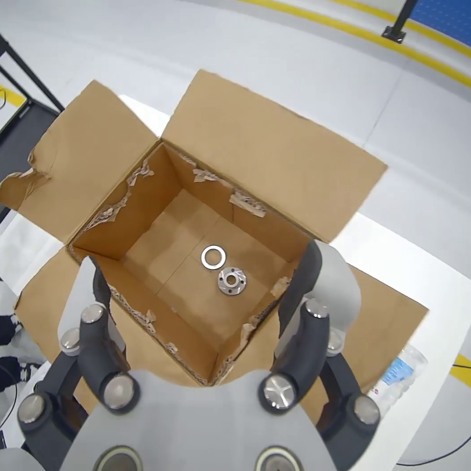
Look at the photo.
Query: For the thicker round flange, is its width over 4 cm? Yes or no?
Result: yes
